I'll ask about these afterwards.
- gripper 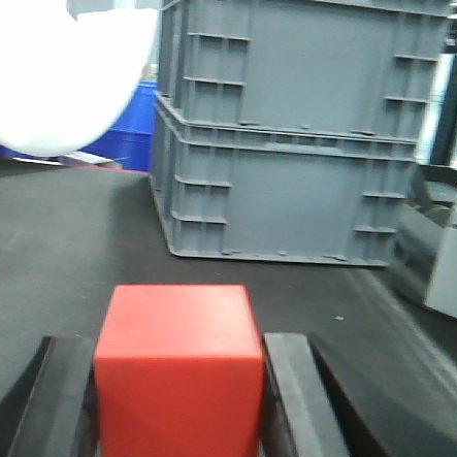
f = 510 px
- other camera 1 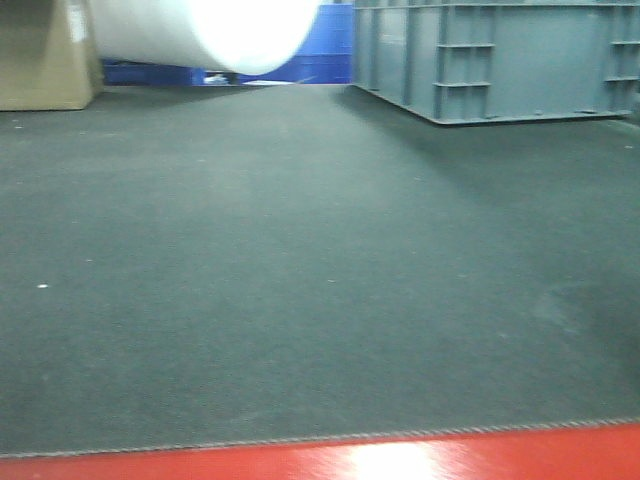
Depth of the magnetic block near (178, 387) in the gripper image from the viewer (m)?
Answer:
0.099 m
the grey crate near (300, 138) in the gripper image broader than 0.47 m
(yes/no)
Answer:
no
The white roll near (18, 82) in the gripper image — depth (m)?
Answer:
1.180 m
